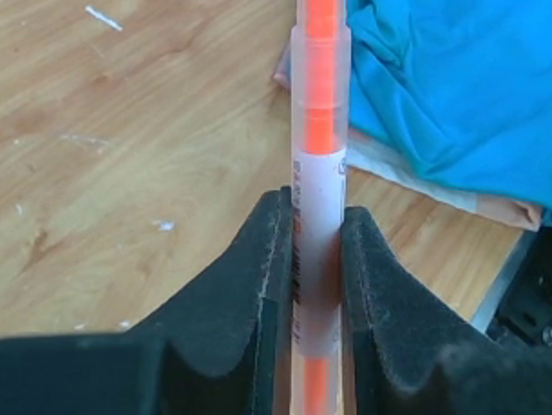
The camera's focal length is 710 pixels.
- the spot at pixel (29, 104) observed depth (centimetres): 39.7
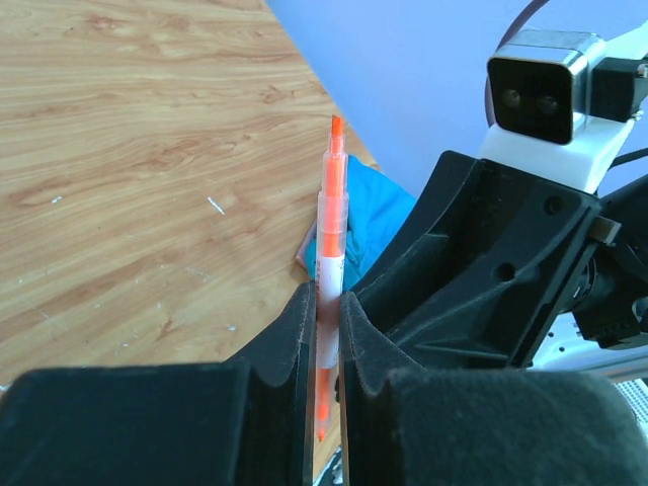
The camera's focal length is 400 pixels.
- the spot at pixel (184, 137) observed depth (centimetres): 47.1
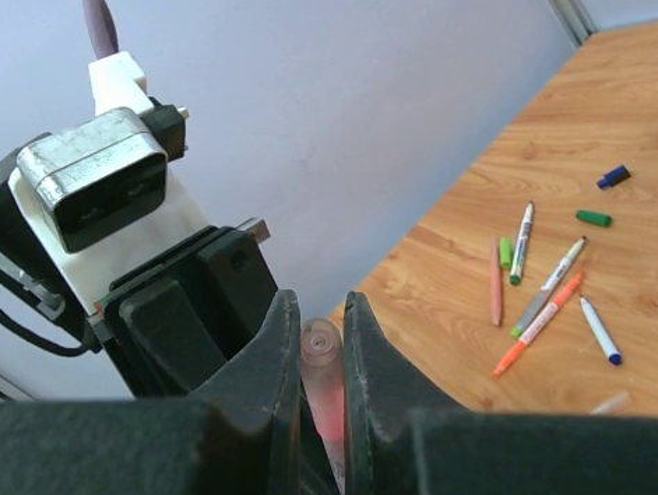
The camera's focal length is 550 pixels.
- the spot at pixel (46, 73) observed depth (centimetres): 66.8
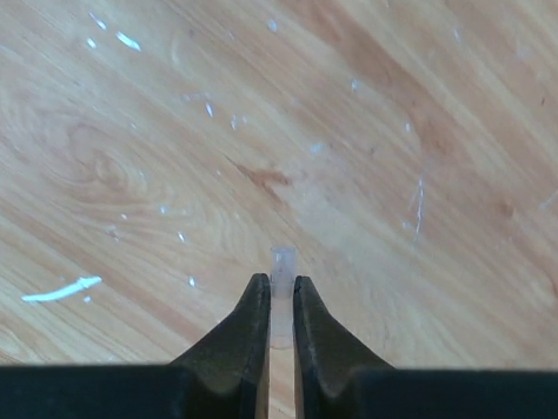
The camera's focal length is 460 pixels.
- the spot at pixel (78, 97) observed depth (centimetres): 17.6
